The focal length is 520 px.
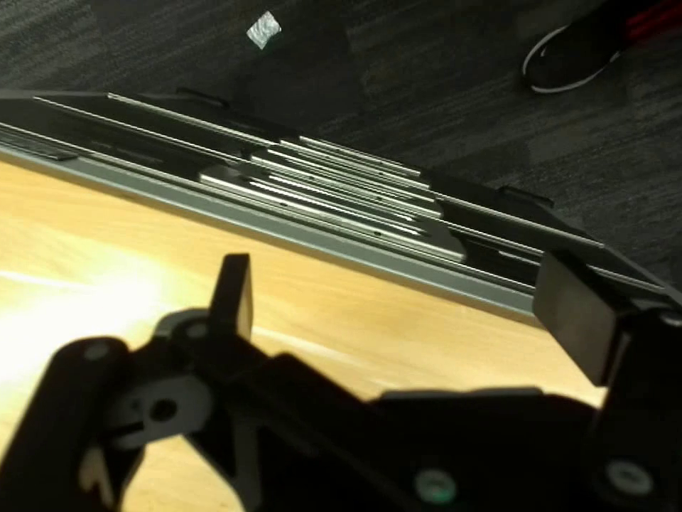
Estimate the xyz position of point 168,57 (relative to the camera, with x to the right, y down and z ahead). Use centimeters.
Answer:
(-40.8, -46.6, 121.6)

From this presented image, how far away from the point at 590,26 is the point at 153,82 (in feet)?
3.20

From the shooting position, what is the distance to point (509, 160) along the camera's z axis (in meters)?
1.21

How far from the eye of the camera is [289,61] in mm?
1205

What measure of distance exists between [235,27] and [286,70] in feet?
0.49

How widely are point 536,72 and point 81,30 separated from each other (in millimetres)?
1050

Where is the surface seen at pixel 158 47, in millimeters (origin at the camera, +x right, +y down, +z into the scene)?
(-429, -490, 1213)

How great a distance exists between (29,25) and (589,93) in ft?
4.29

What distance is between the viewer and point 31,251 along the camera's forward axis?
37.5cm

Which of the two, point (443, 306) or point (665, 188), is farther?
point (665, 188)

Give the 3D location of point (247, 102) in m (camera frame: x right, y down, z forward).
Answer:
(-0.223, -0.366, 1.233)

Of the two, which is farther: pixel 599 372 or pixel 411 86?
pixel 411 86

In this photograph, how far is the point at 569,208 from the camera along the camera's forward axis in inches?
48.28

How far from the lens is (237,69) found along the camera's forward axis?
121.1 cm

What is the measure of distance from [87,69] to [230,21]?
1.224 ft

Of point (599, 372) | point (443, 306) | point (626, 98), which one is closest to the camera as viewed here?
point (599, 372)

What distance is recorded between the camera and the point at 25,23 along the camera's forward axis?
1.23m

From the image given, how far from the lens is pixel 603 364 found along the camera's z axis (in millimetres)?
127

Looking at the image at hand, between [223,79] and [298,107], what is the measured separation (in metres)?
0.19

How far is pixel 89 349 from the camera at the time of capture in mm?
104

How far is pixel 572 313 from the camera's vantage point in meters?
0.14

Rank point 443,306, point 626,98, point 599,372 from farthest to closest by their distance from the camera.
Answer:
point 626,98 > point 443,306 > point 599,372

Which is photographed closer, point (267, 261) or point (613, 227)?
point (267, 261)
